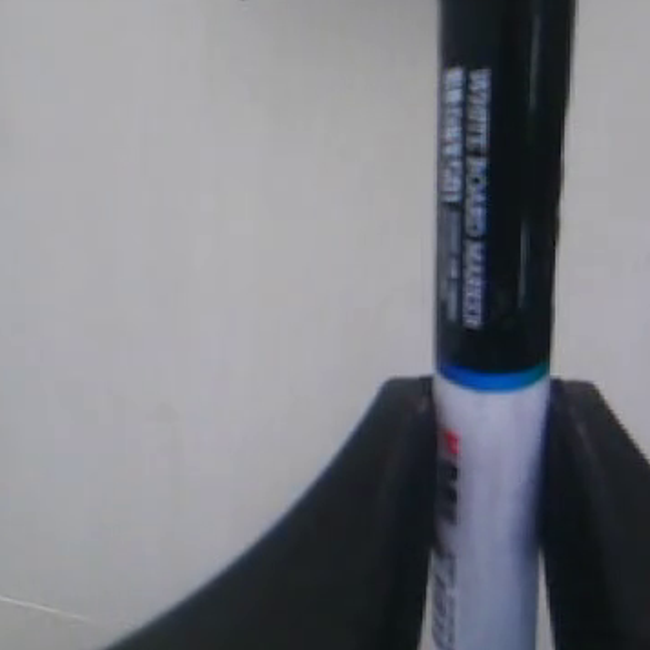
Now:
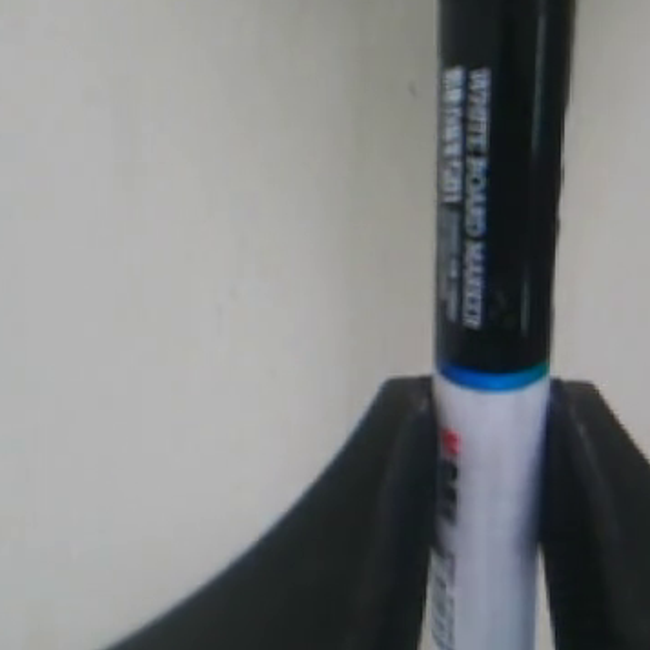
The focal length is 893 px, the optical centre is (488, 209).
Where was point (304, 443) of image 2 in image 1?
out of view
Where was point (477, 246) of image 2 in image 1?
moved
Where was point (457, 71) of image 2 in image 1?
moved
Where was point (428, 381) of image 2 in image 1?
on the gripper
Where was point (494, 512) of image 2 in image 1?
moved
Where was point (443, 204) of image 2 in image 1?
moved
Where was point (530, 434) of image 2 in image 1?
moved
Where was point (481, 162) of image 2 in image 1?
moved
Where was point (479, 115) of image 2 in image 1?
moved
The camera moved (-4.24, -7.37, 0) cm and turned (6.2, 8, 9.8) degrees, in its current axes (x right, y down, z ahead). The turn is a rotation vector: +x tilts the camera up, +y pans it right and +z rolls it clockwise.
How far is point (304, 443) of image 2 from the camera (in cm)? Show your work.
Match in image 1: out of view, so can't triangulate
Estimated depth ≈ 19.1 cm
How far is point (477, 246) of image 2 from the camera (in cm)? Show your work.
Match in image 1: it moved, so can't triangulate
Estimated depth ≈ 9.5 cm
